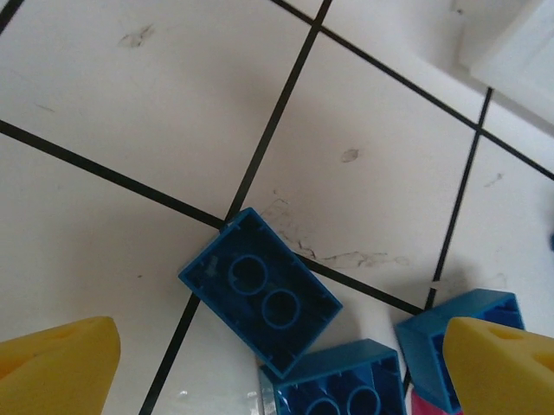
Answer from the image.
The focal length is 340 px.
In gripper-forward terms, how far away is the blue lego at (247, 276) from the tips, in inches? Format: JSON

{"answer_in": 1.0}

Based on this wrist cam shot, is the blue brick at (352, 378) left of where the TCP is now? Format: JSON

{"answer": false}

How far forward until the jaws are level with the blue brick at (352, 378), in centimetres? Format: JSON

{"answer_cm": 1.5}

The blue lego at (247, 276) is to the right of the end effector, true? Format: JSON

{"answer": false}

